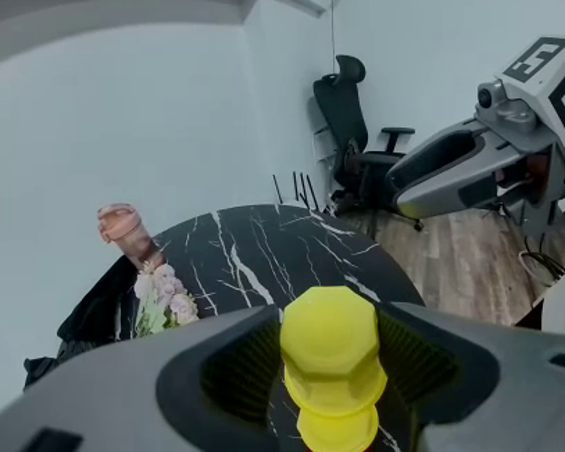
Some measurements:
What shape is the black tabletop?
The tabletop is rounded.
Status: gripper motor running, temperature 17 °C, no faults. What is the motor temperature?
The motor temperature is 17 °C.
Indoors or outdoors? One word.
Indoors
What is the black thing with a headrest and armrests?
It is an office chair.
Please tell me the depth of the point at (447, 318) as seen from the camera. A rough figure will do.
6 cm.
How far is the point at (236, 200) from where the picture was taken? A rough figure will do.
96 cm.
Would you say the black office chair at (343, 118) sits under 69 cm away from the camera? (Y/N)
N.
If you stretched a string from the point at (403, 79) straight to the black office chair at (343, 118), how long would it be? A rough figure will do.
51 cm.
